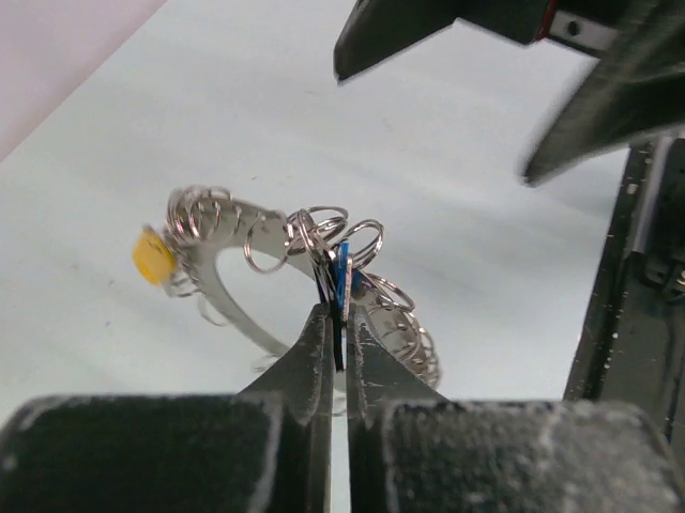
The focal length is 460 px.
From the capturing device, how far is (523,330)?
17.21 inches

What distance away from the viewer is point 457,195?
1.684ft

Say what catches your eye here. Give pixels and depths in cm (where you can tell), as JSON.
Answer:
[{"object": "yellow key", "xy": [151, 257]}, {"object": "blue key", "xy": [341, 269], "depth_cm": 14.2}]

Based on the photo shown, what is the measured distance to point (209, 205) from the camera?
0.587ft

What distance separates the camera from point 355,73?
0.18 metres

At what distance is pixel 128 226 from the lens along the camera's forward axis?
0.52m

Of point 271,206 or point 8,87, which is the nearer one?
point 271,206

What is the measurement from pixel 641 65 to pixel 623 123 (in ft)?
0.09

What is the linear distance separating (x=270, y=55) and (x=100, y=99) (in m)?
0.24

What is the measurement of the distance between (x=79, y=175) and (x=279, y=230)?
501 mm

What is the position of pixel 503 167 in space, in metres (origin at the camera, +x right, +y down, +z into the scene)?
(0.185, -0.103, 0.528)

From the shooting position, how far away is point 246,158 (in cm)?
55.8

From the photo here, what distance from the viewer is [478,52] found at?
2.041ft

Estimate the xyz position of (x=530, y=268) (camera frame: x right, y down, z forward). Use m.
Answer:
(0.191, 0.013, 0.466)

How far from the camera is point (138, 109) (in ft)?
2.01

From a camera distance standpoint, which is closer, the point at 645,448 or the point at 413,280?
the point at 645,448

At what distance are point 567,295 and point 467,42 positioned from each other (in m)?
0.39

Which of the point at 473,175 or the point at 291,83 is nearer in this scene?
the point at 473,175
